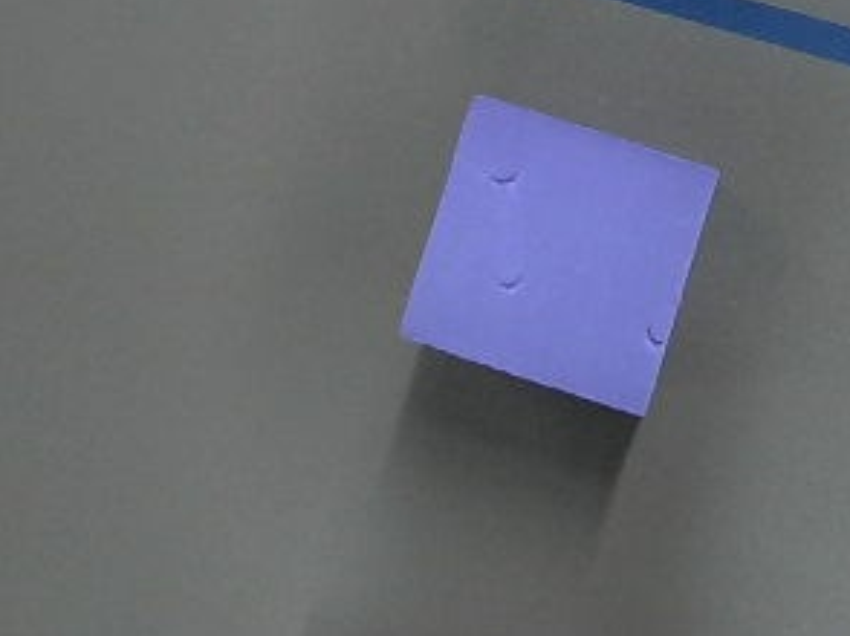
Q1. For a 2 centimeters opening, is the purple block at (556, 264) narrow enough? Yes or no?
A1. No.

